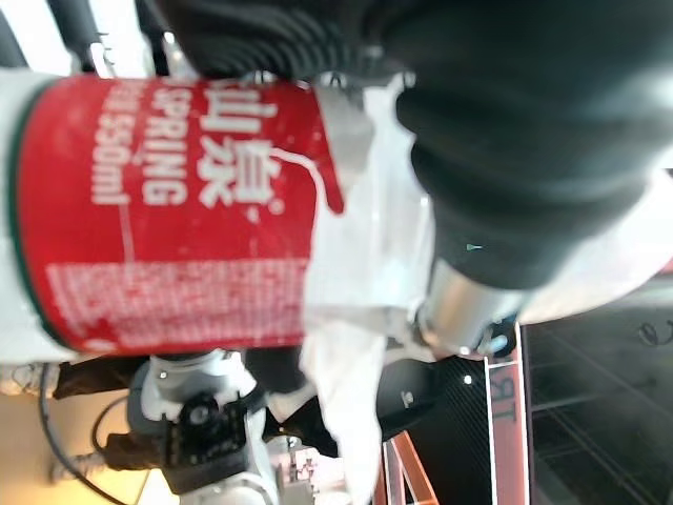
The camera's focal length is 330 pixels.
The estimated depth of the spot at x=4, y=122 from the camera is 5.8 cm.
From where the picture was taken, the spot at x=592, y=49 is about 4.2 cm away.
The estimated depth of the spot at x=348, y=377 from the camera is 9.5 cm.
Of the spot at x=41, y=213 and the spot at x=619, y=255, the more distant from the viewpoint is the spot at x=619, y=255.
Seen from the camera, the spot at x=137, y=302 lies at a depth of 6.8 cm.
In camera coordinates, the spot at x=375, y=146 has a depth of 6.8 cm.
